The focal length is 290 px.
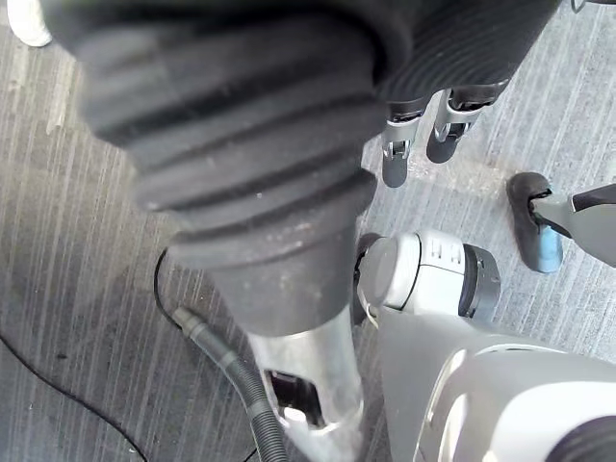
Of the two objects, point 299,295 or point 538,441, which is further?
point 538,441

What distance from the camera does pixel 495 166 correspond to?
1.829ft

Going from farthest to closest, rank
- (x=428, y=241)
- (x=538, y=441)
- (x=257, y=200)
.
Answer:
(x=428, y=241)
(x=538, y=441)
(x=257, y=200)

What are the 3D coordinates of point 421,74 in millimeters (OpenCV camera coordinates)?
(33, -46, 80)

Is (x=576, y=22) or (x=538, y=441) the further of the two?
(x=576, y=22)

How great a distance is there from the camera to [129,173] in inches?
24.37

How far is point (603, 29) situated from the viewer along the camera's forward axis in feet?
1.71

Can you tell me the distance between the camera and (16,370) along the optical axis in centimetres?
69.5

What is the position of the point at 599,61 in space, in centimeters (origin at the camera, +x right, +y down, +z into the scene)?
(56.7, -34.6, 53.0)

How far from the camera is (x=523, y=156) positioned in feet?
1.82

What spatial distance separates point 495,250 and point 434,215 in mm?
144

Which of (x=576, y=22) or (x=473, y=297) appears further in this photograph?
(x=576, y=22)

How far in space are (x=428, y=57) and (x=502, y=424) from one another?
0.417 feet

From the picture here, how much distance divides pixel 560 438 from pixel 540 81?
67.3 cm

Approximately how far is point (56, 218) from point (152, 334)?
33.8cm

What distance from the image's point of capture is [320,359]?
65 mm

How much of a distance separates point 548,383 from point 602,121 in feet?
2.34

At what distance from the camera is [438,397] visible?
0.518ft

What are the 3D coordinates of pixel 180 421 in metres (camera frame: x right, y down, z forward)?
(-0.274, 0.408, 0.664)

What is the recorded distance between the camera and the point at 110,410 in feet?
2.23

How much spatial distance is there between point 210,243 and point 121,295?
2.340 feet

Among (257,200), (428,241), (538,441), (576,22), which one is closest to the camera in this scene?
(257,200)

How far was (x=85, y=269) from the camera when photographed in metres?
0.65
